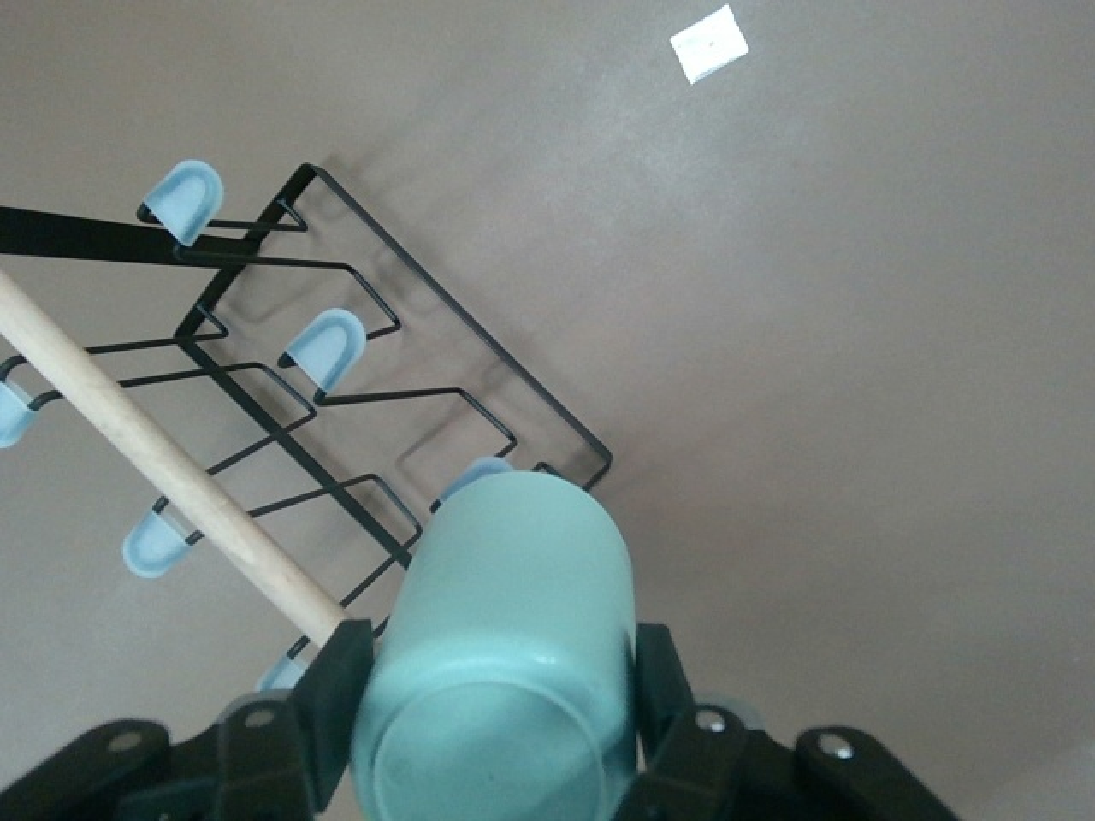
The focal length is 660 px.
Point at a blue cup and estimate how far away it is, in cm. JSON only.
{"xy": [497, 714], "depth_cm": 11.6}
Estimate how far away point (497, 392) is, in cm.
36.2
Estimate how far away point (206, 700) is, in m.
0.434
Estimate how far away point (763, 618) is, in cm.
36.1
